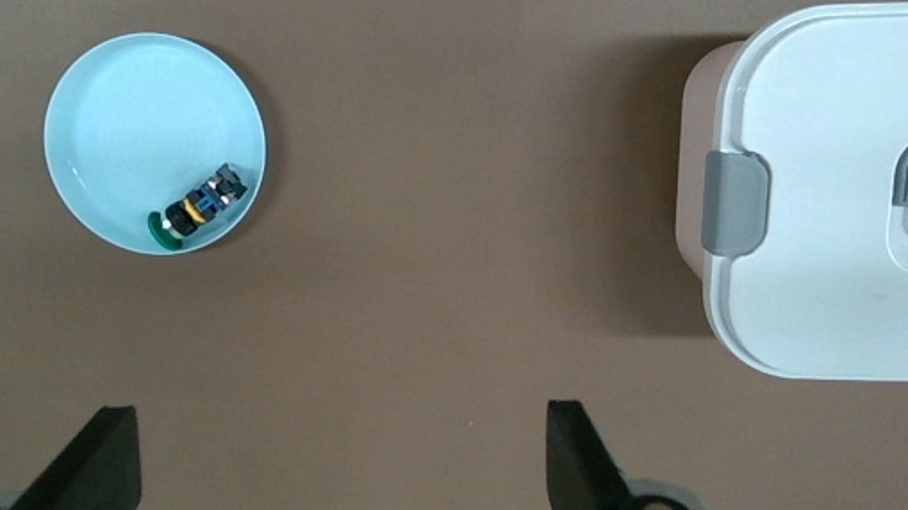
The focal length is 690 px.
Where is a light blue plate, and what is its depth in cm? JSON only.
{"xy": [148, 111], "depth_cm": 58.2}
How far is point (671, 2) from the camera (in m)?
0.551
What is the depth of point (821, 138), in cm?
41.3
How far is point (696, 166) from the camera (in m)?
0.478
